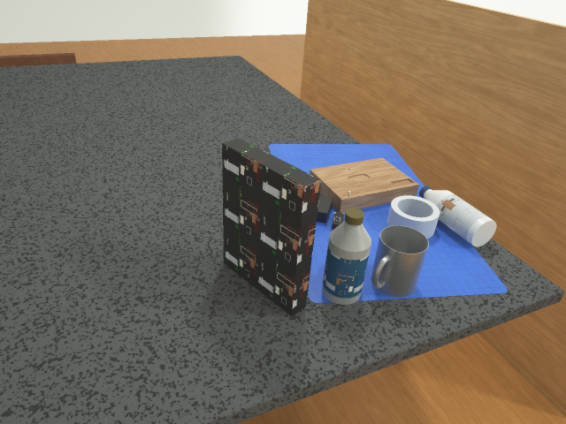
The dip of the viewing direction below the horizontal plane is 33 deg.
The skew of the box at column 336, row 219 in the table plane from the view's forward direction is 9 deg.
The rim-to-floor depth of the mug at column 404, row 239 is 10 cm.
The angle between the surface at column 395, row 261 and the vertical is 1 deg.
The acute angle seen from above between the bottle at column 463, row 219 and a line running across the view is 64 deg.
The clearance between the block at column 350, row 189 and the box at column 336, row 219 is 2 cm.
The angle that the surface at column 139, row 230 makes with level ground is 0 deg.
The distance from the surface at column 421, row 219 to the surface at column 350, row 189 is 18 cm.
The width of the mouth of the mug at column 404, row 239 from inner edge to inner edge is 8 cm.
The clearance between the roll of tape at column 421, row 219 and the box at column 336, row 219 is 10 cm.
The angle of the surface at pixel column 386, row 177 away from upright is 90 deg.
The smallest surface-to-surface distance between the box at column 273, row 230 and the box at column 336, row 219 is 21 cm.
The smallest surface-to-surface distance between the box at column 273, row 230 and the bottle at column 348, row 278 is 4 cm.
